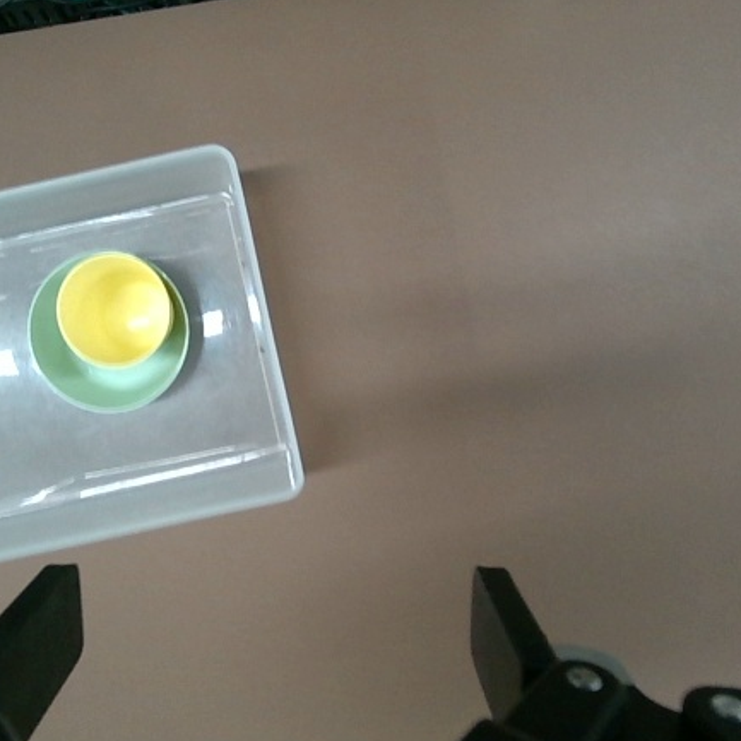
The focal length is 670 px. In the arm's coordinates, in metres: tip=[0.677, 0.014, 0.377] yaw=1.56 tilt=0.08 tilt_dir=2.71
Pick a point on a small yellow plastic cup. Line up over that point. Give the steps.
Small yellow plastic cup: at (113, 307)
Where the gripper would land: (291, 442)
Gap right in the picture ≈ -0.129 m
Gap up in the picture ≈ 0.097 m
Picture right, in the arm's axes = (cos(yaw), sin(yaw)) = (cos(1.56), sin(1.56)) = (0.011, 1.000)
Picture up, in the arm's axes = (-sin(yaw), cos(yaw)) = (-1.000, 0.011)
Move = gap right × picture right + gap up × picture up = -0.129 × (0.011, 1.000) + 0.097 × (-1.000, 0.011) = (-0.098, -0.128) m
Target = tip + move = (0.677, 0.014) + (-0.098, -0.128) = (0.579, -0.114) m
Distance to move = √((-0.098)² + (-0.128)²) = 0.161 m
Lined up already (within 0.02 m)? 0.161 ≥ 0.02, so no
